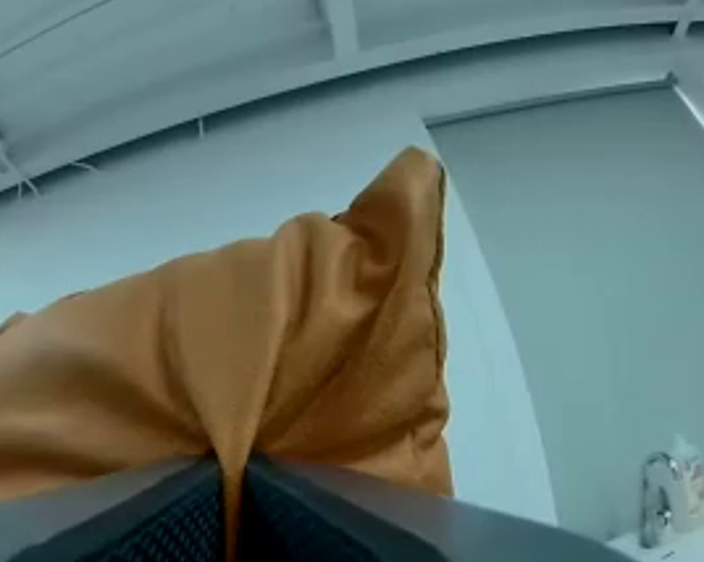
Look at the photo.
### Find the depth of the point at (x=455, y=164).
1.70 m.

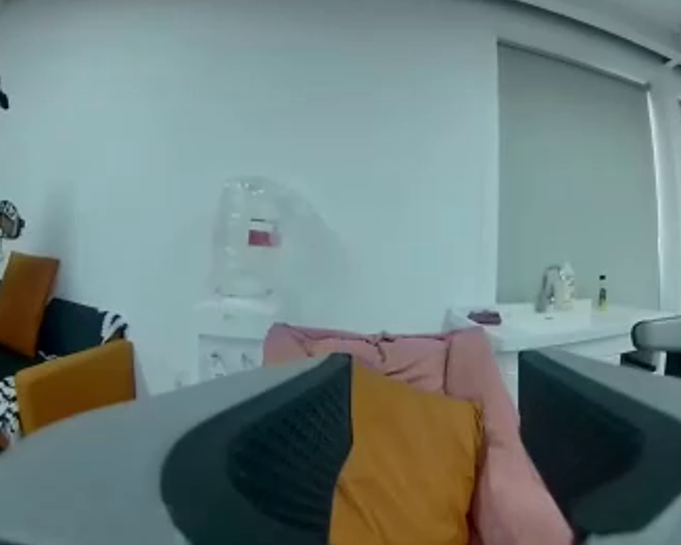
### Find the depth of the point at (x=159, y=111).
1.54 m.

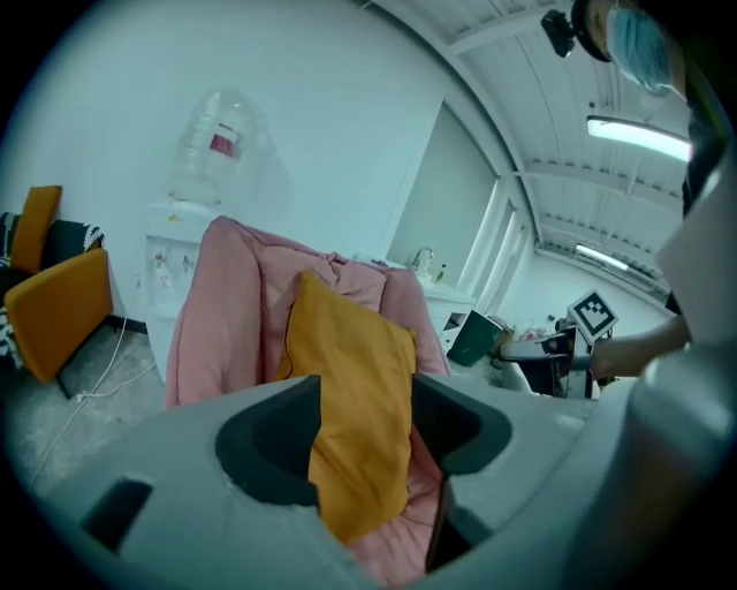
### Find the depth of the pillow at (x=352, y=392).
0.26 m.

